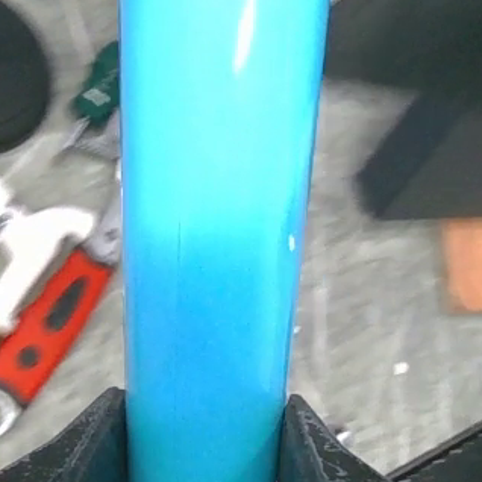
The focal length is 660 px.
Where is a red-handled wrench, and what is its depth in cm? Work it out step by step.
Pixel: (31, 353)
Edges: (37, 298), (83, 329)
Span in the image = sqrt((83 - 37)^2 + (329 - 298)^2) = 55 px
Physical span ≈ 3.3 cm
Distance = focal length * physical span / span in the image = 660 * 3.3 / 55 = 39.6 cm
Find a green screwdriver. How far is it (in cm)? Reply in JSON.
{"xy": [93, 106], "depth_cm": 42.3}
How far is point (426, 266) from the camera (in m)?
0.564
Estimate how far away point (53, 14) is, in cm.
44.2
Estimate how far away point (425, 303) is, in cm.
55.9
